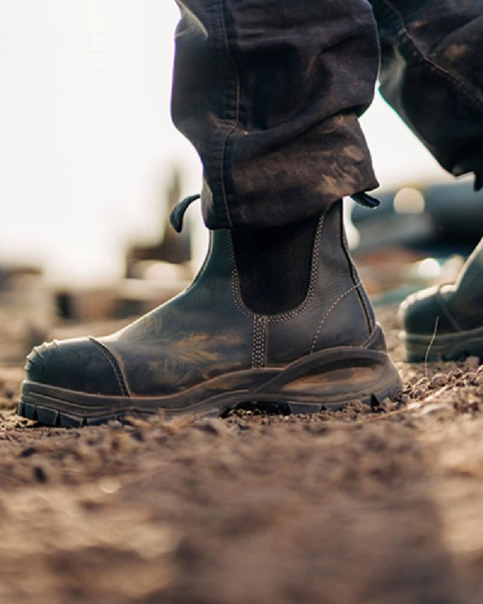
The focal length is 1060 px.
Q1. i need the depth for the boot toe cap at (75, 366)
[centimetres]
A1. Estimated at 84.2 centimetres.

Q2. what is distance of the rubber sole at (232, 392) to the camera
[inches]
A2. It's 33.6 inches away.

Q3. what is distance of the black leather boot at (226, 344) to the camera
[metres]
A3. Looks like 0.857 metres.

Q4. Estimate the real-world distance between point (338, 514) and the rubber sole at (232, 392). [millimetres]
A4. Close to 286 millimetres.

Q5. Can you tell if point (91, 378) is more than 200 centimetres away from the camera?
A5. No

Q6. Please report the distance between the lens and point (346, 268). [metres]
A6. Maybe 0.896 metres.

